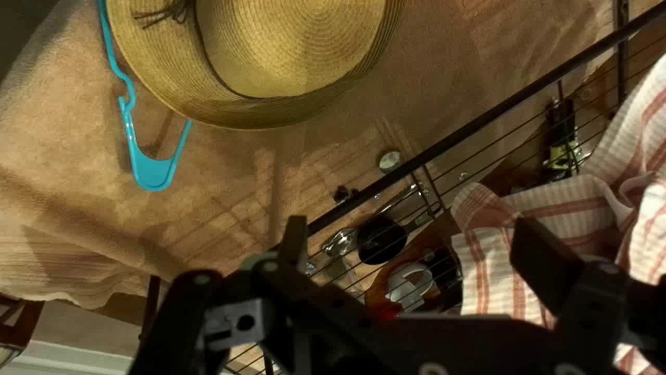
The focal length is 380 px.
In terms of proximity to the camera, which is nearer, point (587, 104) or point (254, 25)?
point (254, 25)

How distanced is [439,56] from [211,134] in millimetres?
333

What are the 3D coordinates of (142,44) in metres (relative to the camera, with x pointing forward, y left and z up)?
(0.374, 0.190, 0.142)

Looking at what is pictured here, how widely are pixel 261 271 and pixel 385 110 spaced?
48.2 cm

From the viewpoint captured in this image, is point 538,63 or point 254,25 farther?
point 538,63

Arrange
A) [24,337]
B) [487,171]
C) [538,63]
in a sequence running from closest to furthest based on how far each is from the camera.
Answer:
[538,63] < [487,171] < [24,337]

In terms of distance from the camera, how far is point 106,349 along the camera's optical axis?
1.344m

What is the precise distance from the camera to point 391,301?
78.2 cm

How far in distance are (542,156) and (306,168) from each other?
43.5cm

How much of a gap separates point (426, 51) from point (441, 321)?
49.9cm

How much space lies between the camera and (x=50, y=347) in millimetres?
1251

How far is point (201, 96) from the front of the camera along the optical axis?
1.338ft

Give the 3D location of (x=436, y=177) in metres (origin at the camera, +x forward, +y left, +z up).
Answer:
(0.655, -0.172, 0.019)

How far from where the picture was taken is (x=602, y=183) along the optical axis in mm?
299

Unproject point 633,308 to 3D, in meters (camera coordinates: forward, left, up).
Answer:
(0.112, -0.087, -0.035)

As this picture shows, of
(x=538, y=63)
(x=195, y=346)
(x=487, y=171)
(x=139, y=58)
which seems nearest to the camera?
(x=195, y=346)

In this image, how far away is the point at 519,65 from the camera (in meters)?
0.588

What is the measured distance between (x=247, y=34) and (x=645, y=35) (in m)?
0.651

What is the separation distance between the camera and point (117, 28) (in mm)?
360

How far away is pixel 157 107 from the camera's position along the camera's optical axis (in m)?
0.455

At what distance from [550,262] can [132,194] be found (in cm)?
51.6

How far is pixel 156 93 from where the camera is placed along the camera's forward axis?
0.389 metres

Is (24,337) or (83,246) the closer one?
(83,246)
